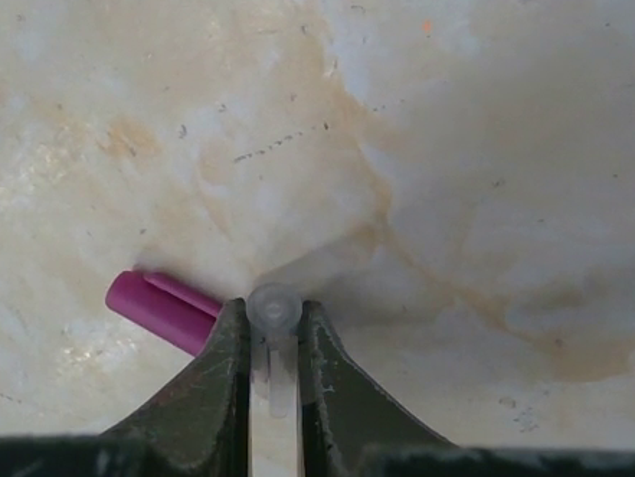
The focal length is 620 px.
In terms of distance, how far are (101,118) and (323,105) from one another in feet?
0.178

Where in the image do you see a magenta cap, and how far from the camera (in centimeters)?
[160,309], 15.6 centimeters

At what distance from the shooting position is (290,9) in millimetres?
119

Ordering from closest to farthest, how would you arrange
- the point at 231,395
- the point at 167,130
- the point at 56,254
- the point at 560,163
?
the point at 231,395 → the point at 560,163 → the point at 167,130 → the point at 56,254

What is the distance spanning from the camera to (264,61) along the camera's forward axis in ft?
0.411

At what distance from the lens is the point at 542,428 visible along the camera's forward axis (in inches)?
5.80

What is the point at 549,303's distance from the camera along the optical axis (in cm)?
13.2

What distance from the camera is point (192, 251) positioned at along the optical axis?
154 mm

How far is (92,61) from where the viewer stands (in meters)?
0.137

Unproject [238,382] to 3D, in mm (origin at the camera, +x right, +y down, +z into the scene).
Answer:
(-12, 22, 95)

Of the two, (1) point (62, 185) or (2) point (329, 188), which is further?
(1) point (62, 185)

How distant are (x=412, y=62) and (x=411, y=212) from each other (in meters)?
0.031

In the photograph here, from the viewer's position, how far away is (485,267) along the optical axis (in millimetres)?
133

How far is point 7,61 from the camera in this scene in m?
0.143

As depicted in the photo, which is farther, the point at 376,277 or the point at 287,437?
the point at 287,437

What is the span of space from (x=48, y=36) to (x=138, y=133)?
29mm

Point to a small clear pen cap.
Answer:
(274, 304)

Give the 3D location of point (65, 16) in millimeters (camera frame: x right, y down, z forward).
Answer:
(-55, -49, 134)

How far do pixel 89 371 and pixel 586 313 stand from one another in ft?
0.453
